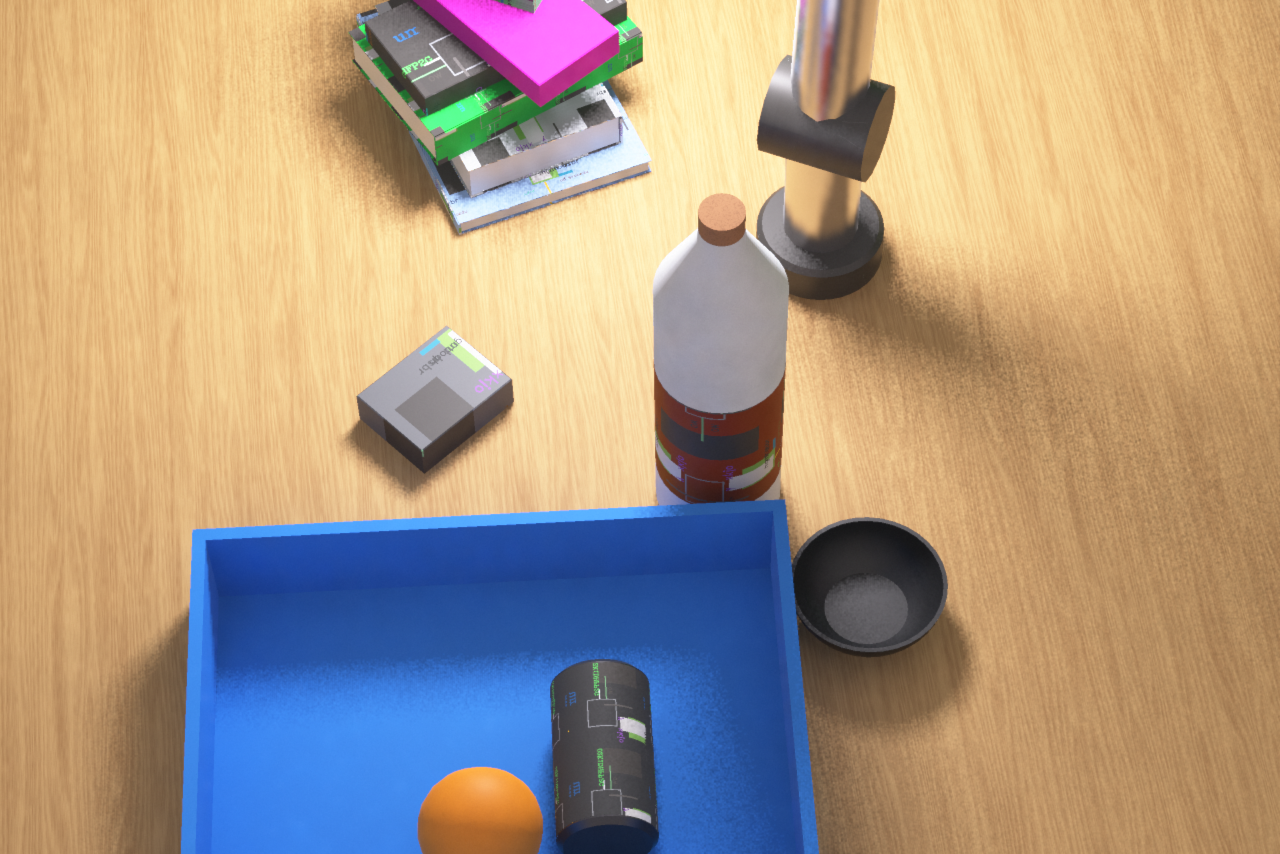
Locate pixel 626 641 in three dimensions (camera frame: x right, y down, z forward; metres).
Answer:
(-0.009, 0.146, 2.119)

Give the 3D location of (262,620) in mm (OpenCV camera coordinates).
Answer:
(-259, 133, 2132)

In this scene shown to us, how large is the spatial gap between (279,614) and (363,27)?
479 millimetres

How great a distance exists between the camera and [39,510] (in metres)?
2.190

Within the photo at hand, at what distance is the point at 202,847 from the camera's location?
1988mm

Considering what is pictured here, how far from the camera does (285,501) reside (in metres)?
2.192

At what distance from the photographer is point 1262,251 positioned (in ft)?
7.573

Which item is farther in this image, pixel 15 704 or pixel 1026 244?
pixel 1026 244

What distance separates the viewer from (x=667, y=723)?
81.97 inches

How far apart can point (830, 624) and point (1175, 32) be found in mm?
614

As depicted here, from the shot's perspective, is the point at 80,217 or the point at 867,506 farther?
the point at 80,217

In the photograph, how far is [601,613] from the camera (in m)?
2.132

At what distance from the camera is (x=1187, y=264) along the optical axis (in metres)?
2.302

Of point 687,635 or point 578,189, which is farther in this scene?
point 578,189

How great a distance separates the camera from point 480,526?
2.089 meters

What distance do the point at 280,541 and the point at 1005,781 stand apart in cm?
51.0

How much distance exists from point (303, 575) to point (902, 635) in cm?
41.1
